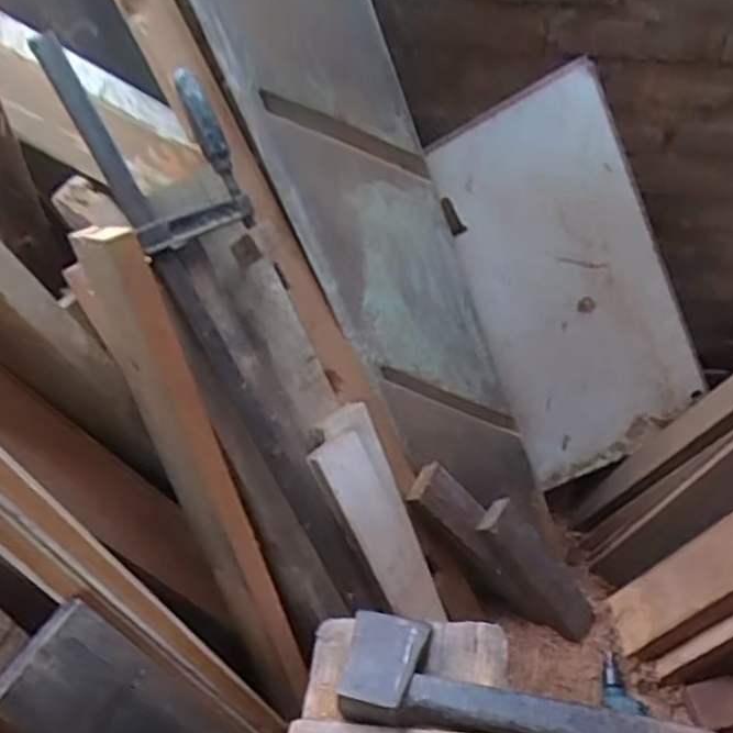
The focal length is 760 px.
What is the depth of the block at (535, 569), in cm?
128.6
